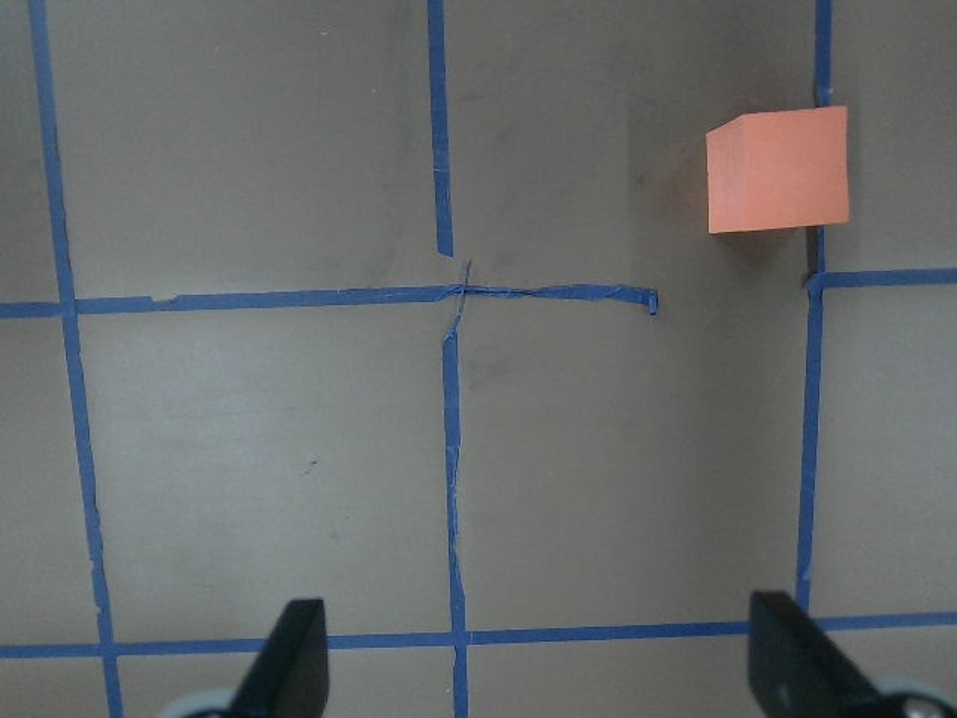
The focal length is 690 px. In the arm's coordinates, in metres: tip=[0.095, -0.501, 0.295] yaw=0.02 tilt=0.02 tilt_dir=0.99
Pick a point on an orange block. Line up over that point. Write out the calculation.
Orange block: pixel (775, 163)
Where the gripper would land: (497, 411)
Gap right in the image ≈ 0.152 m
Gap up in the image ≈ 0.143 m
Image right, in the arm's axes = (cos(yaw), sin(yaw)) = (cos(0.02), sin(0.02)) = (1.000, 0.020)
Image up, in the arm's axes = (-sin(yaw), cos(yaw)) = (-0.020, 1.000)
Move = gap right · image right + gap up · image up = 0.152 · (1.000, 0.020) + 0.143 · (-0.020, 1.000) = (0.149, 0.146) m
Goal = tip + move = (0.095, -0.501) + (0.149, 0.146) = (0.244, -0.355) m
Distance to move = √(0.149² + 0.146²) = 0.209 m
Lined up before the move (within 0.02 m)? 0.209 ≥ 0.02, so no
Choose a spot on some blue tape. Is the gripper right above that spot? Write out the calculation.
Blue tape: pixel (440, 142)
Where the gripper would land: (497, 411)
Gap right in the image ≈ -0.033 m
Gap up in the image ≈ 0.171 m
Image right, in the arm's axes = (cos(yaw), sin(yaw)) = (cos(0.02), sin(0.02)) = (1.000, 0.020)
Image up, in the arm's axes = (-sin(yaw), cos(yaw)) = (-0.020, 1.000)
Move = gap right · image right + gap up · image up = -0.033 · (1.000, 0.020) + 0.171 · (-0.020, 1.000) = (-0.036, 0.170) m
Goal = tip + move = (0.095, -0.501) + (-0.036, 0.170) = (0.059, -0.331) m
Distance to move = √((-0.036)² + 0.170²) = 0.174 m
Lined up (within 0.02 m)? 0.174 ≥ 0.02, so no
